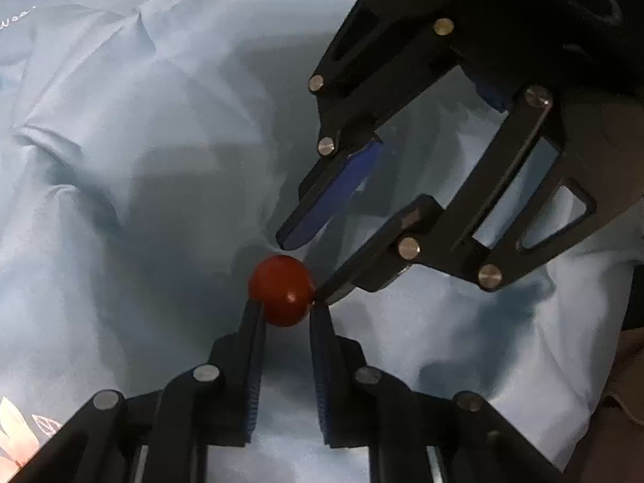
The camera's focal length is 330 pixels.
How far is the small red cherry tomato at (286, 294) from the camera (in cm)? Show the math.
Actual size ~ 2.8 cm
Edge pixels: (262, 260), (303, 318)
Size in the image = sqrt((303 - 262)**2 + (318 - 260)**2) = 71 px
Depth = focal length * actual size / size in the image = 330 * 2.8 / 71 = 13.0 cm
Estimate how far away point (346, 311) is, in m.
0.14
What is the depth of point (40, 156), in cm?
13.8
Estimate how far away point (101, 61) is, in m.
0.17
